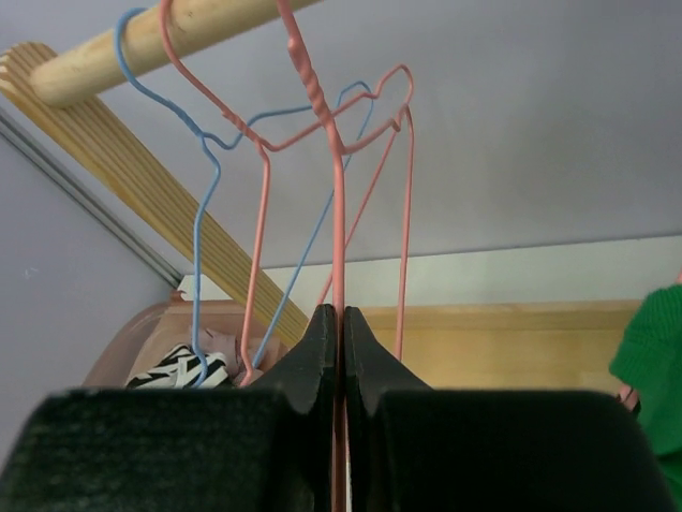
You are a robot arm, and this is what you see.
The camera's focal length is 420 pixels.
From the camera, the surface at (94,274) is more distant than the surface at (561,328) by 32.6 centimetres.
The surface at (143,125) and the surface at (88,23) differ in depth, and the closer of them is the surface at (88,23).
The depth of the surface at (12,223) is 78.3 centimetres.
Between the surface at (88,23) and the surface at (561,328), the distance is 78.5 centimetres.
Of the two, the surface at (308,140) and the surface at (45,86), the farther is the surface at (308,140).
